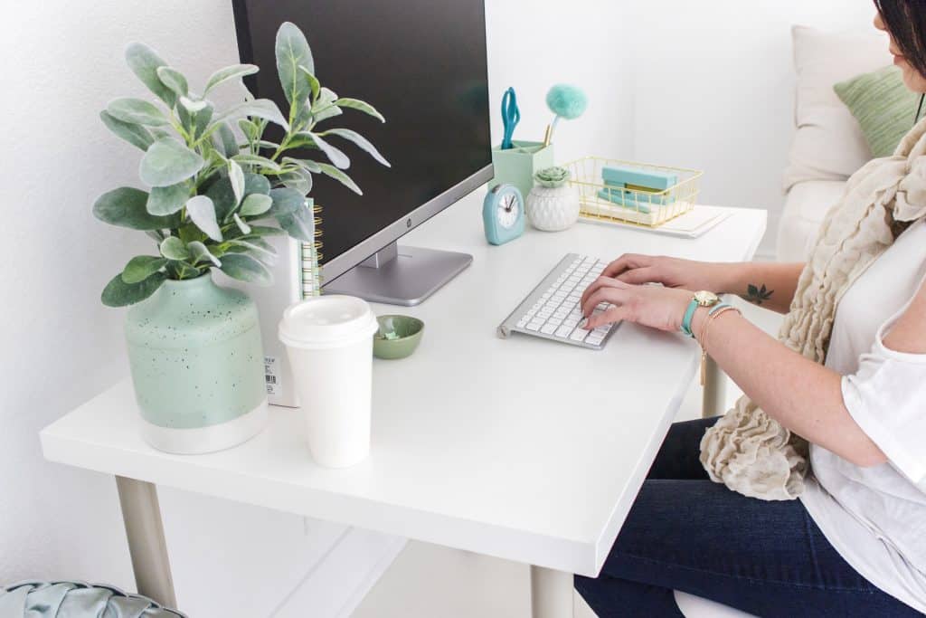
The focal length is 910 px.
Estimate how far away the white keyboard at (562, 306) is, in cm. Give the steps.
Opposite edges: (498, 325), (618, 324)
Actual size across the view ≈ 15.7 cm
Size in the image = √((618 - 498)² + (325 - 324)²) = 120 px
Depth = focal length × actual size / size in the image = 910 × 15.7 / 120 = 119.1 cm
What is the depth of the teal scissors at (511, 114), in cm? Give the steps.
Opposite edges: (510, 86), (510, 148)
Actual size across the view ≈ 11.4 cm
Size in the image = 148 - 86 = 62 px
Depth = focal length × actual size / size in the image = 910 × 11.4 / 62 = 167.3 cm
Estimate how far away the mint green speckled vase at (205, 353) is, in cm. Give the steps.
Opposite edges: (203, 275), (202, 454)
Actual size across the view ≈ 17.0 cm
Size in the image = √((203 - 202)² + (454 - 275)²) = 179 px
Depth = focal length × actual size / size in the image = 910 × 17.0 / 179 = 86.4 cm
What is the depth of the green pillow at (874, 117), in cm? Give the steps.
Opposite edges: (850, 78), (891, 154)
Actual size across the view ≈ 24.1 cm
Size in the image = √((891 - 850)² + (154 - 78)²) = 86 px
Depth = focal length × actual size / size in the image = 910 × 24.1 / 86 = 255.0 cm
